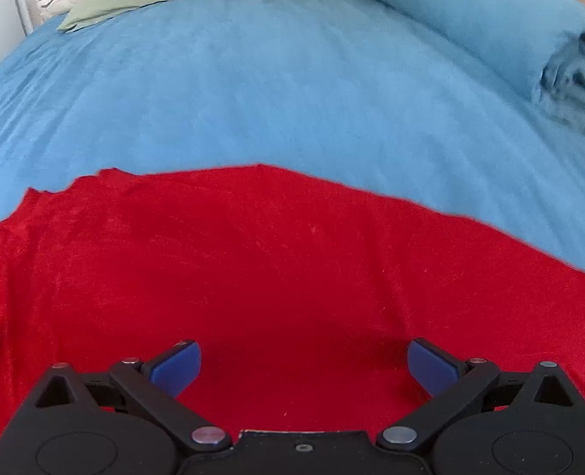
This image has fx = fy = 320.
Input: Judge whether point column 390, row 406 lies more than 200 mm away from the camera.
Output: no
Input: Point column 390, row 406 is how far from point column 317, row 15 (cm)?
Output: 60 cm
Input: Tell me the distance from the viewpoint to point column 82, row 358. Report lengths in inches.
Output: 6 in
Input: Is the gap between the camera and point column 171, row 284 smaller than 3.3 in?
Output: no
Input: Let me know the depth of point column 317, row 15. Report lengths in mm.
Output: 488 mm
